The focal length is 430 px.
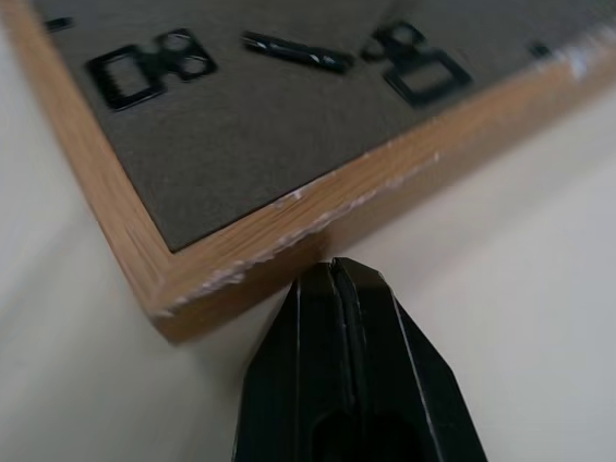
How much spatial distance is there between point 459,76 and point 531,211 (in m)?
0.04

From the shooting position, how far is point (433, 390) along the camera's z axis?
0.06m

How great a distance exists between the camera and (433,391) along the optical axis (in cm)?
6.1

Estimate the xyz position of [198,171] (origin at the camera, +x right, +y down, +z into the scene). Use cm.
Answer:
(-2.2, -1.2, 8.5)

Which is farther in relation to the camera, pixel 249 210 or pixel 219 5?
pixel 219 5

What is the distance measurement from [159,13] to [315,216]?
0.250 feet

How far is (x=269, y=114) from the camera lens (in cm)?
9.4

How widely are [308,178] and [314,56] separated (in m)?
0.04

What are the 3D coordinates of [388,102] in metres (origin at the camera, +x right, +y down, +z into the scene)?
(0.018, -0.029, 0.099)

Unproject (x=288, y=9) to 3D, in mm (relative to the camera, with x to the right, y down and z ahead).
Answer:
(-5, -59, 115)

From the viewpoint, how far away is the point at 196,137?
0.295 ft

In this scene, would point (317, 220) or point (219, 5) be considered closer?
point (317, 220)

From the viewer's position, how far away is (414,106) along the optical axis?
99mm

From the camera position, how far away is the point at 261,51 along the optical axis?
106 mm

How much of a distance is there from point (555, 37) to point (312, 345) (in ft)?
0.34

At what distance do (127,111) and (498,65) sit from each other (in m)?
0.09

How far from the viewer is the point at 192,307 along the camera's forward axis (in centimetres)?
7.6

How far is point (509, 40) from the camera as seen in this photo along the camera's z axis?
11.2 cm

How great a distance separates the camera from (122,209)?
8.0 cm

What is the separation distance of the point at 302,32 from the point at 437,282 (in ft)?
0.24
